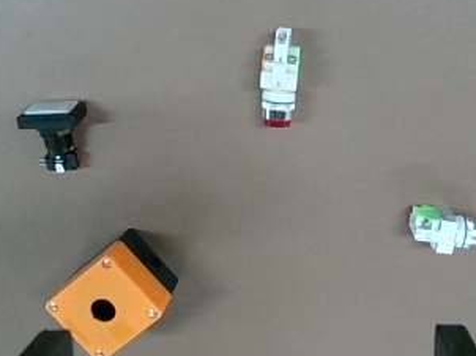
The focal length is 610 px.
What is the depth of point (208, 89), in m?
0.539
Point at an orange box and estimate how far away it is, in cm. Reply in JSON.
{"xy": [119, 296], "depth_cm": 51.8}
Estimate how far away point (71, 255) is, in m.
0.579
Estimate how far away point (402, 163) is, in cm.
54.4
